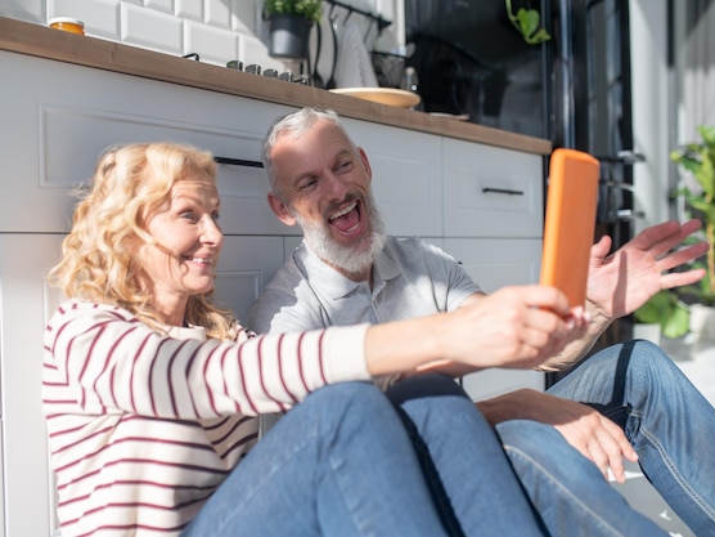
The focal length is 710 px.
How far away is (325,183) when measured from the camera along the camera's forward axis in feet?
4.27

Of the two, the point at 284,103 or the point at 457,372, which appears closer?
the point at 457,372

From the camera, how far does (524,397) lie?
1.02 meters

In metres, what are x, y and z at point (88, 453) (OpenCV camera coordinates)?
(-0.33, 0.23, 0.86)

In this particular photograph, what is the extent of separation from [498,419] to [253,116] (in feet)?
2.31

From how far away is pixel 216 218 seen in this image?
105 centimetres

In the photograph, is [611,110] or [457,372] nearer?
[457,372]

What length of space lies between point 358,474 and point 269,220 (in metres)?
0.74

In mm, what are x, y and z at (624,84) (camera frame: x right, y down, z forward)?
(1078, -744, 2897)

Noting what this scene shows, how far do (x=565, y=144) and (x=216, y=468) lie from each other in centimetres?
182

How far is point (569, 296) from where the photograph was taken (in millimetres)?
820

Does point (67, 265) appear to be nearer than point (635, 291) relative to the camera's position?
Yes

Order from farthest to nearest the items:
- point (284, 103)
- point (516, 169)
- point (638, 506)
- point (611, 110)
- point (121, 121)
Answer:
1. point (611, 110)
2. point (516, 169)
3. point (638, 506)
4. point (284, 103)
5. point (121, 121)

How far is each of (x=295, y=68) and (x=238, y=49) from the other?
0.67ft

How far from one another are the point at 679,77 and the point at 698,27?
32 cm

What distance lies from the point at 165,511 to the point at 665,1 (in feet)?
15.7

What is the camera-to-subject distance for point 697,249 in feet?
3.93

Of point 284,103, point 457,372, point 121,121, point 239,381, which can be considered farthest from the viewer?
point 284,103

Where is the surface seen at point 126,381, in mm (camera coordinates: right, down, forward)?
(-255, 125, 778)

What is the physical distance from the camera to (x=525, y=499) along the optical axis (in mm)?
787

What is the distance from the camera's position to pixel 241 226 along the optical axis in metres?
1.30

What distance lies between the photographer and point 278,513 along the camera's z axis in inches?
28.7

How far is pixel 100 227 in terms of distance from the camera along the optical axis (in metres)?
0.92
